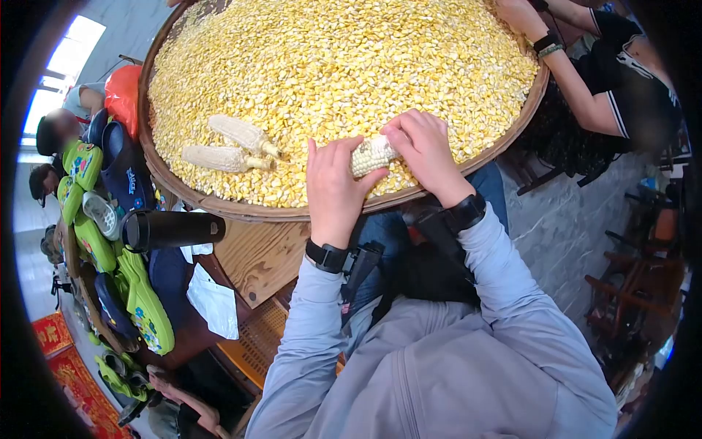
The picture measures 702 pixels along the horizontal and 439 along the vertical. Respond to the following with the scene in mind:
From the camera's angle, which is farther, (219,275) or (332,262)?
(219,275)

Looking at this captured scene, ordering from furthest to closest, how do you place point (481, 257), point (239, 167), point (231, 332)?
point (231, 332) > point (239, 167) > point (481, 257)

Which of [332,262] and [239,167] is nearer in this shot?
[332,262]

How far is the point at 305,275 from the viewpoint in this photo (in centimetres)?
29.5

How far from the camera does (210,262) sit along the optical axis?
0.459 metres

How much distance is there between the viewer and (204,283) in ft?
1.500

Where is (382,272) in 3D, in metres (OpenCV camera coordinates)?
(0.049, 0.106, 0.409)

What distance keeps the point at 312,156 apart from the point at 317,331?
0.828 ft

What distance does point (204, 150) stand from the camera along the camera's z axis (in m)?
0.336

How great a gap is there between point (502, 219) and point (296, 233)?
0.484 meters

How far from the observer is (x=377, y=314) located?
37.5 cm

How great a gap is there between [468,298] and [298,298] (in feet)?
0.975

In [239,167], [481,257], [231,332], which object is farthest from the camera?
[231,332]

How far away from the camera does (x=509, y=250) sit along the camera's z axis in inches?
10.15

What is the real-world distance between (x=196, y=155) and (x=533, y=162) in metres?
1.234

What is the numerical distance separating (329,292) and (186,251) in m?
0.405

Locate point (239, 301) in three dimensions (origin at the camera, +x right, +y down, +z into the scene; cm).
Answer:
(-27.9, 20.4, 45.5)

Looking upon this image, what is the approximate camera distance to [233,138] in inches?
13.48

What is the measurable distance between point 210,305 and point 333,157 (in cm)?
49.8

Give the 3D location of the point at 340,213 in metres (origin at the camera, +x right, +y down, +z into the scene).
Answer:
(-0.021, -0.003, 0.285)

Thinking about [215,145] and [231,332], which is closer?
[215,145]

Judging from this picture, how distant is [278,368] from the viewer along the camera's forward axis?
0.264m

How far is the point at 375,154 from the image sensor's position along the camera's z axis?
11.93 inches
